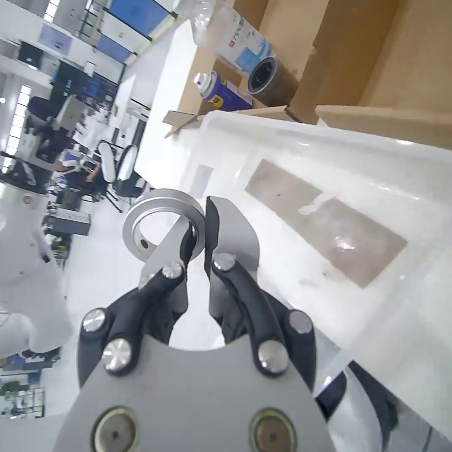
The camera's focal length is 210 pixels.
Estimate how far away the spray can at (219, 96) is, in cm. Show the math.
True span: about 4.3 cm
Edge pixels: (214, 105), (230, 82)
Apparent span = sqrt((230 - 214)^2 + (105 - 82)^2) = 28 px
Distance = focal length * true span / apparent span = 210 * 4.3 / 28 = 32.2 cm
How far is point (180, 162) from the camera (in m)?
0.56
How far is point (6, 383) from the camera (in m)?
3.85
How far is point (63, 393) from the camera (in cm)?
351.7
